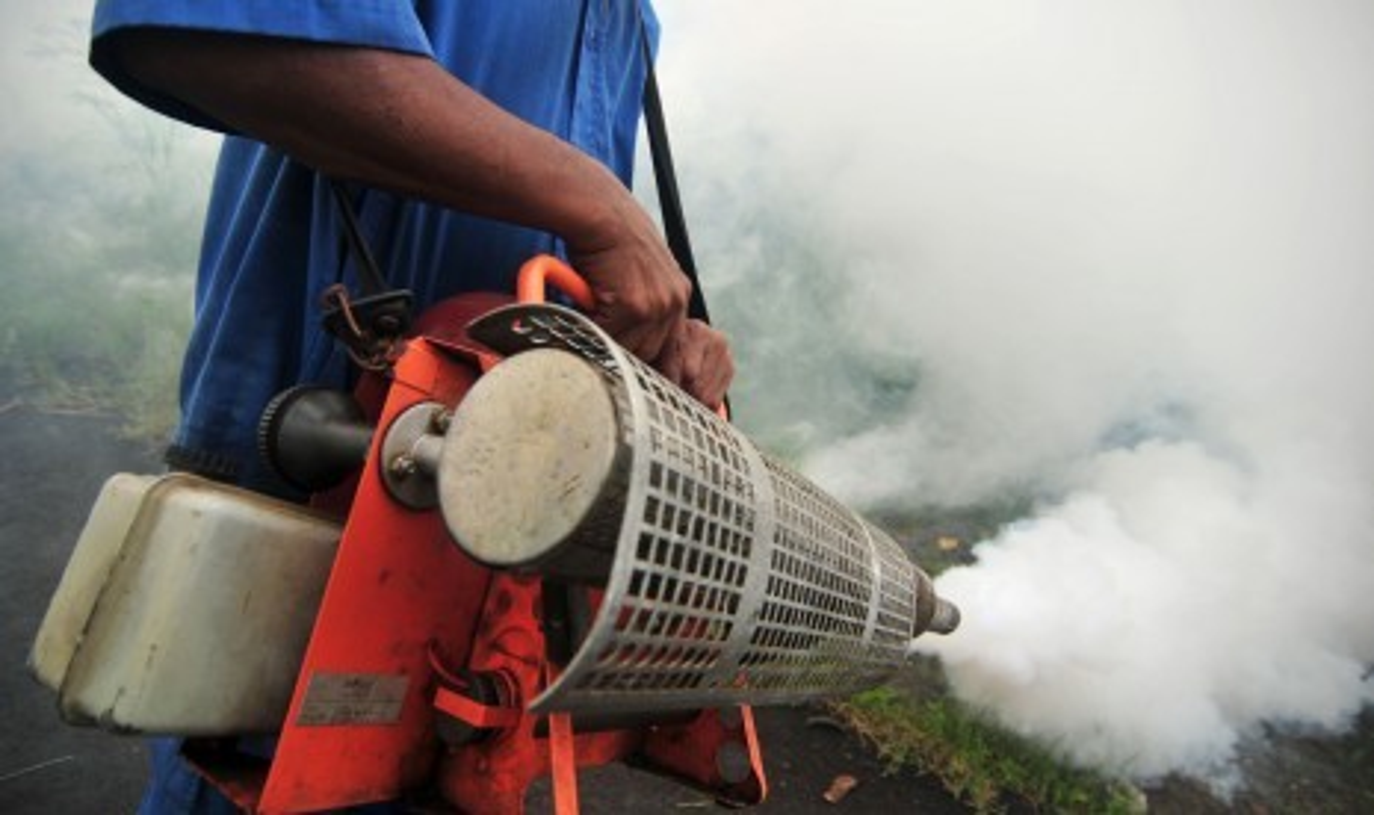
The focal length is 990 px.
**Is the white plastic tank in front of the perforated metal barrel, as seen from the camera? (yes/no)**
no

**For this image, is the camera closer to the machine handle grip at (565, 284) or not, when compared with pixel (497, 491)? (yes/no)**
no

**Estimate the camera's range to pixel (359, 7). No need to be exact.**
68 centimeters

**Let me check the distance from the white plastic tank at (184, 609) to the machine handle grip at (565, 284). No need to be exact.**
35 centimeters

